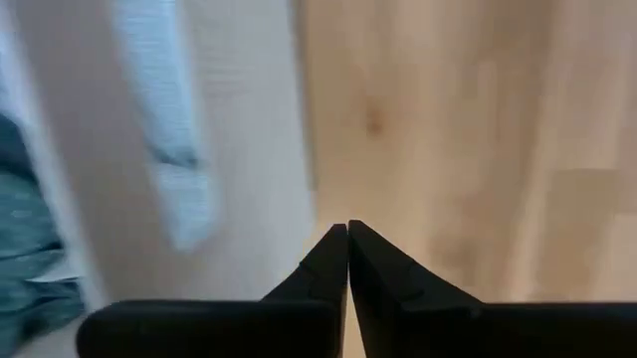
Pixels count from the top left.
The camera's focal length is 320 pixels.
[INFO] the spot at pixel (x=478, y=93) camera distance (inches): 9.1
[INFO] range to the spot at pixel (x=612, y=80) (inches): 8.3
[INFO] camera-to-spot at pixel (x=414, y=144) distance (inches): 9.9
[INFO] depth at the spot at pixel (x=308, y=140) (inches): 10.5
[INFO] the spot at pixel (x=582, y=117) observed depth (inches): 8.7
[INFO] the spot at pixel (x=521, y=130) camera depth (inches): 9.1
